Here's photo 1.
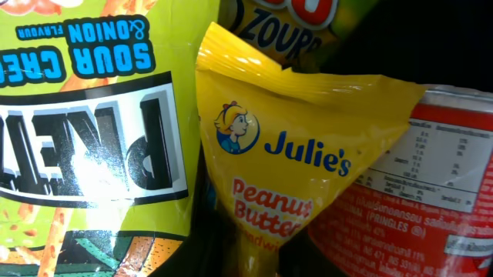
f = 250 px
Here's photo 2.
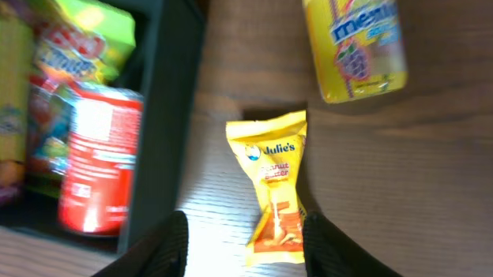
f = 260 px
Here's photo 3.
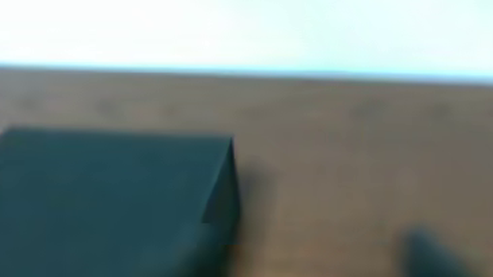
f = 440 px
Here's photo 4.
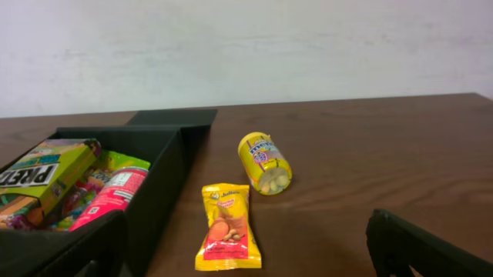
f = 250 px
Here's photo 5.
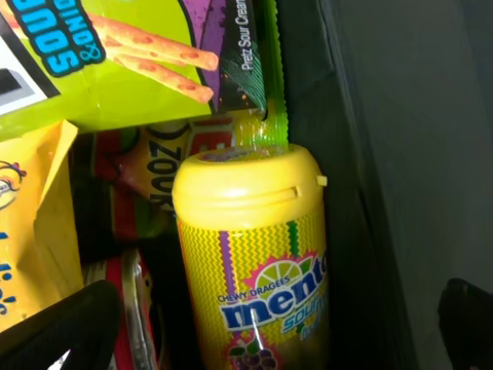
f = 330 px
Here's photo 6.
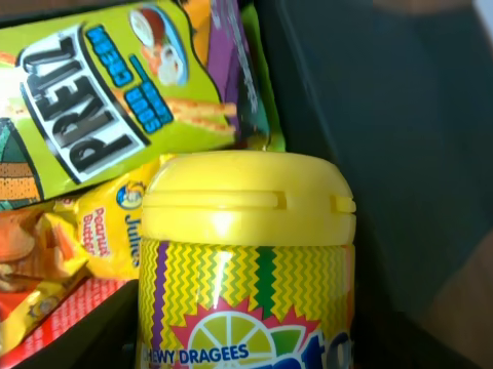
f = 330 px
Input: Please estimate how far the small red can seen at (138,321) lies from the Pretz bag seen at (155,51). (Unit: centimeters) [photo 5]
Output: about 8.3 cm
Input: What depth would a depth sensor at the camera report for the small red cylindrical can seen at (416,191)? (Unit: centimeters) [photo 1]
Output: about 7.4 cm
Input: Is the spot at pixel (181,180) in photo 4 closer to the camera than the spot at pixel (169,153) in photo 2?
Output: no
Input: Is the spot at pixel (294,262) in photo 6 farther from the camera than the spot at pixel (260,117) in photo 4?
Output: no
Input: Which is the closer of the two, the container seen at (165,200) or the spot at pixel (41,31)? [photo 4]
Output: the container seen at (165,200)
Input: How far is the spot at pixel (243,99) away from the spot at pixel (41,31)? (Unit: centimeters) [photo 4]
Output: about 47.0 cm
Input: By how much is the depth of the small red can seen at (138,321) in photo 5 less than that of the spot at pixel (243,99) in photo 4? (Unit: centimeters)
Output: 50.5 cm
